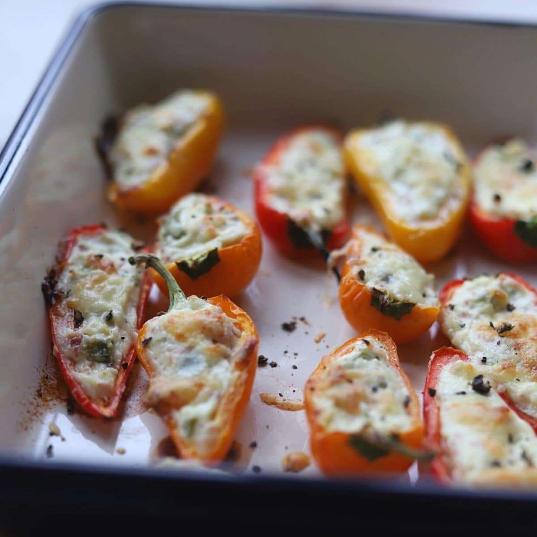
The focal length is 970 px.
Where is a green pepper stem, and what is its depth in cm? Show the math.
Location: (165, 276)
Edge pixels: (142, 254), (182, 300)
Apparent size = sqrt((182 - 142)^2 + (300 - 254)^2) = 61 px
Physical size: about 2.1 cm
Depth = focal length * physical size / apparent size = 970 * 2.1 / 61 = 33.4 cm
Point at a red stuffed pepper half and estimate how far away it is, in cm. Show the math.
Location: (96, 314)
Edge pixels: (95, 225), (96, 415)
Apparent size = sqrt((96 - 95)^2 + (415 - 225)^2) = 190 px
Physical size: about 6.6 cm
Depth = focal length * physical size / apparent size = 970 * 6.6 / 190 = 33.7 cm
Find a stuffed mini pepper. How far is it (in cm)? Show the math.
Location: (198, 368)
Edge pixels: (155, 257), (213, 462)
Apparent size = sqrt((213 - 155)^2 + (462 - 257)^2) = 213 px
Physical size: about 6.7 cm
Depth = focal length * physical size / apparent size = 970 * 6.7 / 213 = 30.5 cm
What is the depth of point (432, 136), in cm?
40.9
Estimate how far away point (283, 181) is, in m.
0.387
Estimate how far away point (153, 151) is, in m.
0.390
